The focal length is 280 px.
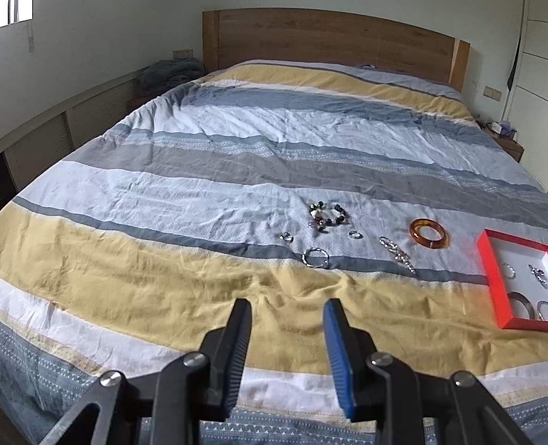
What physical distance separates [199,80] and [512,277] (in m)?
1.640

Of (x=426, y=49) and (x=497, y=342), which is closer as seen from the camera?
(x=497, y=342)

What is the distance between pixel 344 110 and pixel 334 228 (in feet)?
2.498

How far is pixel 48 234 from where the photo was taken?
41.8cm

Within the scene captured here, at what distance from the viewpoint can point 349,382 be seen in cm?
6.8

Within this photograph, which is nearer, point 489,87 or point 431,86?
point 431,86

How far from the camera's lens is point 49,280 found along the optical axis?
1.130 ft

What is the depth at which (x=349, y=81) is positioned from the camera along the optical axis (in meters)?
1.370

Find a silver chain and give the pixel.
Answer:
(397, 254)

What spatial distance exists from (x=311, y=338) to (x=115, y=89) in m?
1.903

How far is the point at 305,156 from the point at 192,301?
0.481 m

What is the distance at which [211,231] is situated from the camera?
459 millimetres

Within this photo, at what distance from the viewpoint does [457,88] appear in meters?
1.522

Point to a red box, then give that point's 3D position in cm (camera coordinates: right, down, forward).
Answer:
(491,279), at (36.4, 9.3, 36.5)

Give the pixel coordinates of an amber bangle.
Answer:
(429,233)

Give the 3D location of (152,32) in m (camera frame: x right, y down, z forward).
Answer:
(-0.932, -1.439, 1.643)

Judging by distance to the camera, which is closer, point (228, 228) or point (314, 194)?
point (228, 228)

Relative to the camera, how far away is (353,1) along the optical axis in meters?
1.386

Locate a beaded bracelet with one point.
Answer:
[327, 215]

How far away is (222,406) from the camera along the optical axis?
6.4 centimetres

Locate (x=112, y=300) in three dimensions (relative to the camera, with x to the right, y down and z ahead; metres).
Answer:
(-0.228, 0.107, 0.340)

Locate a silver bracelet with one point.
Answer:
[315,257]
